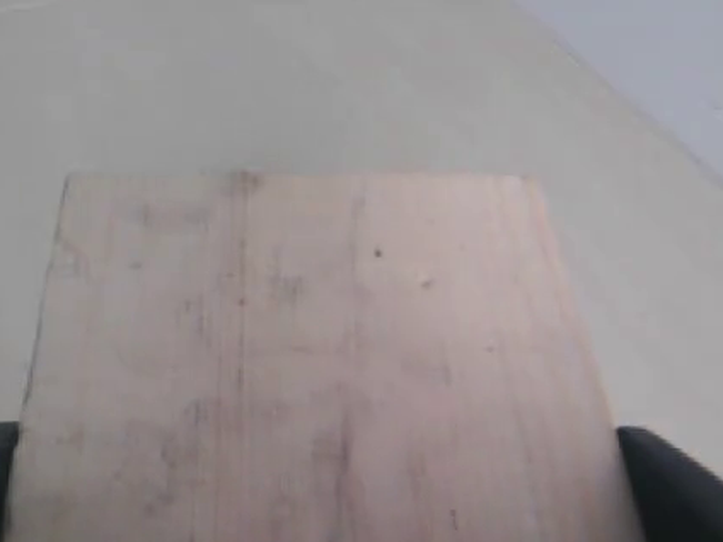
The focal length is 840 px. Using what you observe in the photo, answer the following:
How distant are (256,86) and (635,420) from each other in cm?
28.4

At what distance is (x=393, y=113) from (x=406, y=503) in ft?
1.247

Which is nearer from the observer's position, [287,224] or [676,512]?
[676,512]

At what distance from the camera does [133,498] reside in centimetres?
10.3

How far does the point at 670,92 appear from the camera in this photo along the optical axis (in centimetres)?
43.4

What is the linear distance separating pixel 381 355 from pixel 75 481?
0.141 feet

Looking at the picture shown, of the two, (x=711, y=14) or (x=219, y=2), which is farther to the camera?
(x=219, y=2)

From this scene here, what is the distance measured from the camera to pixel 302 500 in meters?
0.105

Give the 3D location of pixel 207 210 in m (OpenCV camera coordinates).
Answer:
(-0.024, -0.009, 0.128)

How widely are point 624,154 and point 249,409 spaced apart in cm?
36.7

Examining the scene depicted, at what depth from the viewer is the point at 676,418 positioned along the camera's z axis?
1.083 feet

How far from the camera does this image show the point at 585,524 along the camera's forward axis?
4.22 inches

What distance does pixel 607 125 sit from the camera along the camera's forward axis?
0.454 m

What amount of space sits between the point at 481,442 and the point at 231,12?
491mm

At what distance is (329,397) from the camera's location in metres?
0.113

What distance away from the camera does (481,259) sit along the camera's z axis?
0.128 metres

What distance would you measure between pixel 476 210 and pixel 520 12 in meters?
0.439

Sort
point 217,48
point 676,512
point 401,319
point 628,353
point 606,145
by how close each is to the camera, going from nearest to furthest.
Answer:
1. point 676,512
2. point 401,319
3. point 628,353
4. point 606,145
5. point 217,48

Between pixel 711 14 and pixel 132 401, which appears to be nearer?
pixel 132 401

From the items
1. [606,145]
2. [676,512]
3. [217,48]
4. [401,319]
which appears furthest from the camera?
[217,48]

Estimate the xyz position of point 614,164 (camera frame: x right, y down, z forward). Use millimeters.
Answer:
(127, -54, 432)

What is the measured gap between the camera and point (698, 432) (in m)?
0.326

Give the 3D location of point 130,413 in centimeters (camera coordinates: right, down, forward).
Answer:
(-3.0, 1.9, 10.9)
